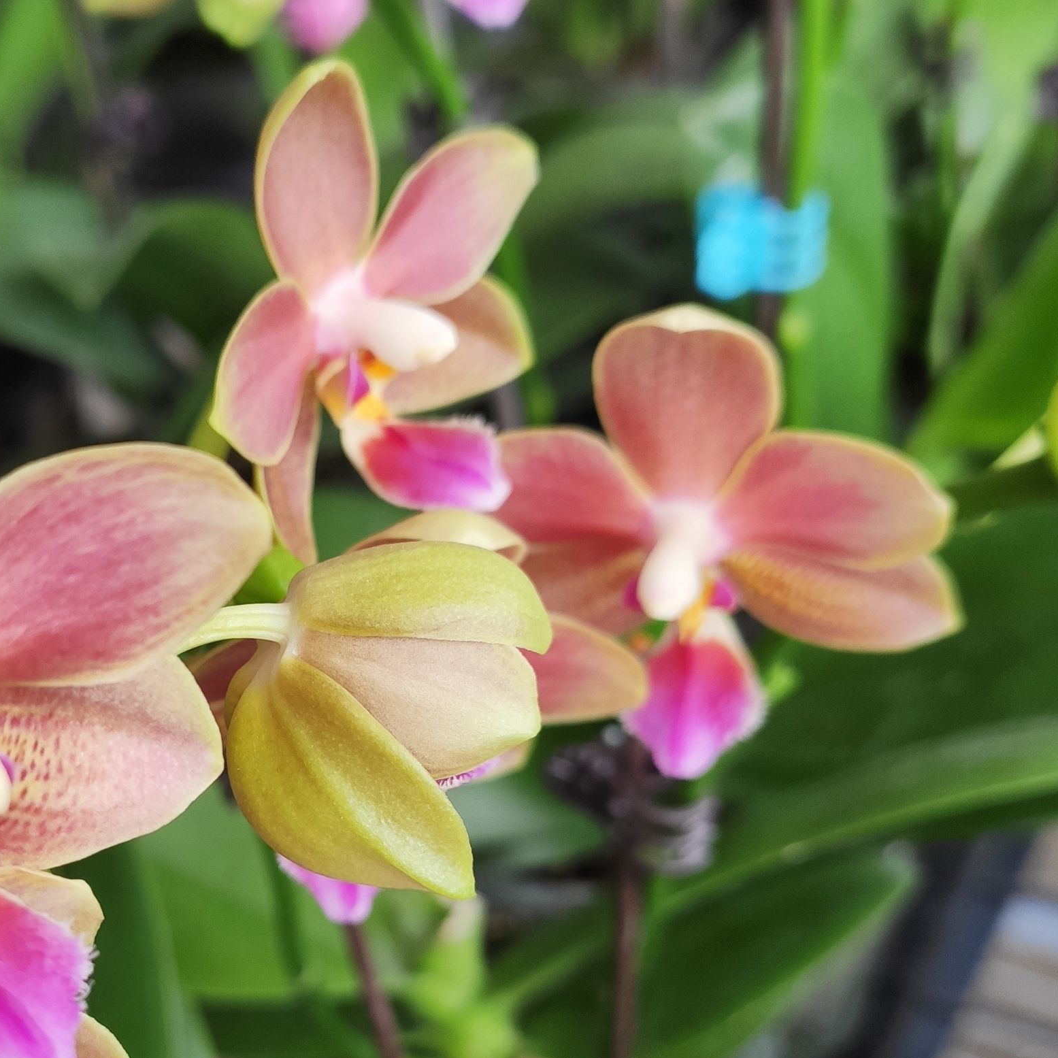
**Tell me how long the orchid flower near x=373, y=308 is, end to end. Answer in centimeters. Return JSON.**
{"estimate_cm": 5.5}

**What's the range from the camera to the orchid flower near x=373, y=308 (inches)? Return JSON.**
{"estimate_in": 8.9}

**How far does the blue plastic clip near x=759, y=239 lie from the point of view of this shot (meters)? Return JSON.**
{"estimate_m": 0.276}

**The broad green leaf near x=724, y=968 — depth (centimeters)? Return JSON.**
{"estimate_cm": 33.1}

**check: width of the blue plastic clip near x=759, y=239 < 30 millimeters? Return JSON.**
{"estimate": true}

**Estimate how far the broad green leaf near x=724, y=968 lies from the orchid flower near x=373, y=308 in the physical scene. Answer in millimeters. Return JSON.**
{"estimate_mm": 149}

